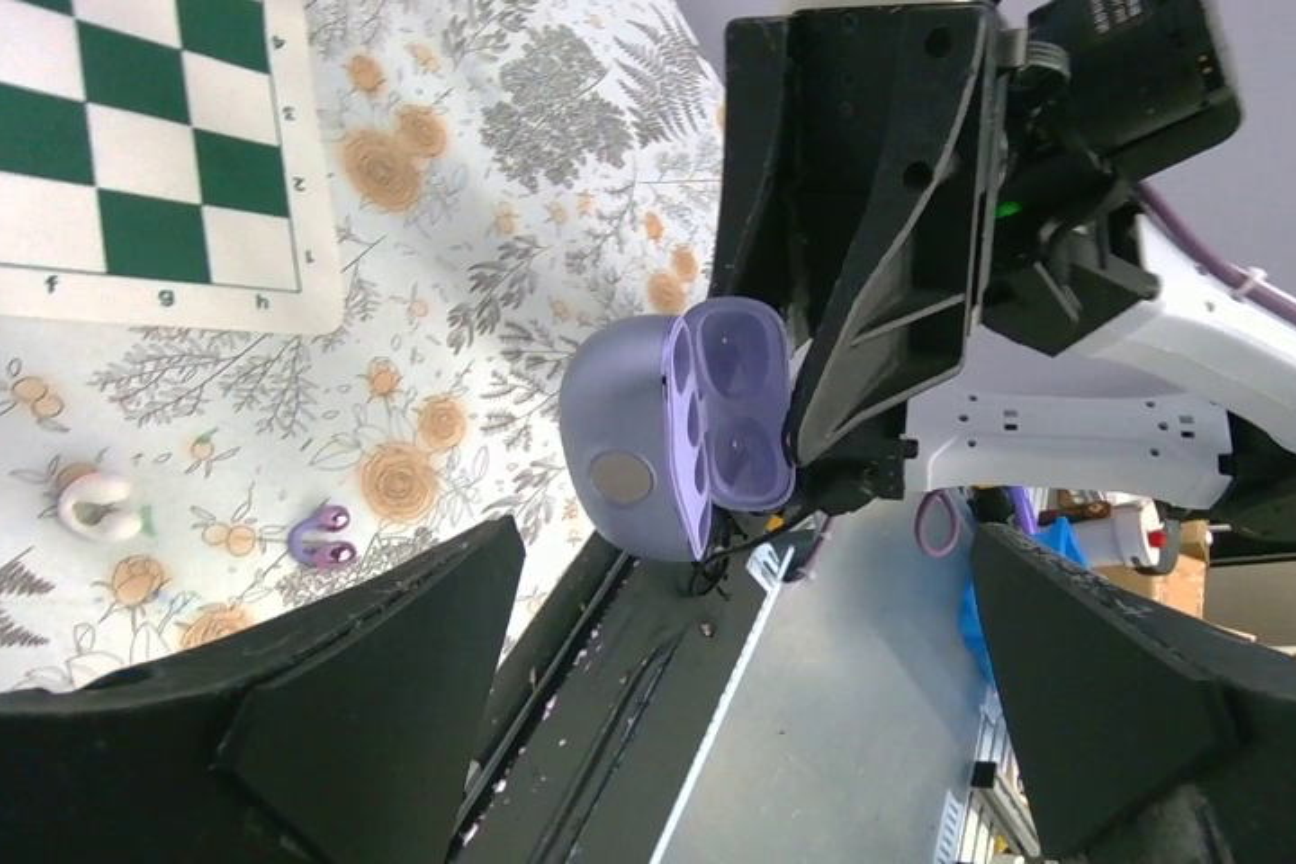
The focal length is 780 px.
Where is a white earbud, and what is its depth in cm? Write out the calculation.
Position in the image: (94, 513)
Opposite edges: (99, 474), (99, 540)
Size in pixels = 540 - 474 = 66 px
Physical size ≈ 2.5 cm
Distance from the camera = focal length · physical size / size in pixels = 780 · 2.5 / 66 = 29.5 cm
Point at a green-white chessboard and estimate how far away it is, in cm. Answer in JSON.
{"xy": [157, 193], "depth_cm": 33.1}
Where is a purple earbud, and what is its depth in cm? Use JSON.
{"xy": [326, 557], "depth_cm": 34.9}
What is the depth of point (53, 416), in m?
0.29
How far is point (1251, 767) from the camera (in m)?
0.07
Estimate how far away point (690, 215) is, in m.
0.63
